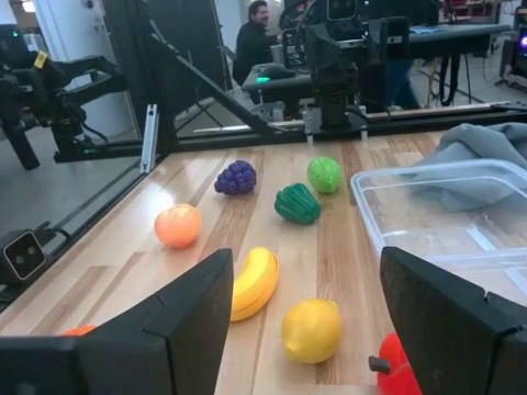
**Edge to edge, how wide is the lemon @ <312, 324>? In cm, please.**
4.3 centimetres

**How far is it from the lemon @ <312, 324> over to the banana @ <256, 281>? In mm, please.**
77 millimetres

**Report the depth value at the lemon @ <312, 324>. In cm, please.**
25.0 centimetres

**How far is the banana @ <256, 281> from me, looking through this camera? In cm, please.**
31.2 centimetres

